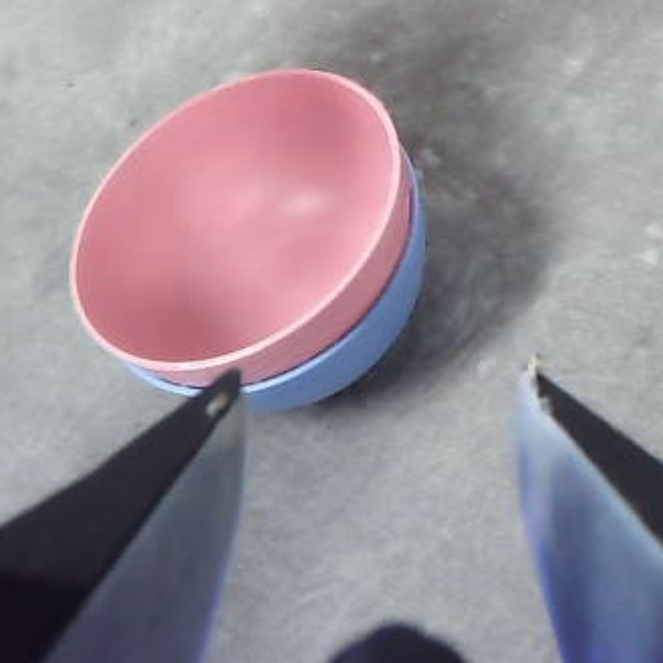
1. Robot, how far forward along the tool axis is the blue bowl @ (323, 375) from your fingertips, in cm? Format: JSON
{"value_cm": 18.1}
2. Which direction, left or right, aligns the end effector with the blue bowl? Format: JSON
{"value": "left"}
